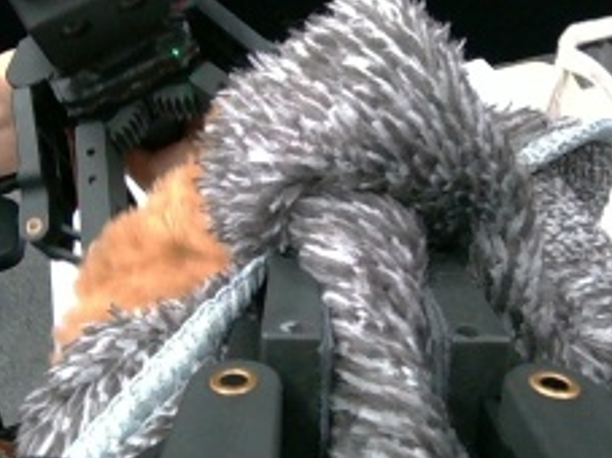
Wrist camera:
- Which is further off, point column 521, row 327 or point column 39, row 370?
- Point column 39, row 370.
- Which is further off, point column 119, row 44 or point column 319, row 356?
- Point column 119, row 44.
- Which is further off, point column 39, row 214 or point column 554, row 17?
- Point column 554, row 17.
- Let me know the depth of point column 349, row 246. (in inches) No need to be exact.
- 3in.
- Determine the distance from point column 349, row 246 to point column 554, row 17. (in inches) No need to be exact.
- 51in.
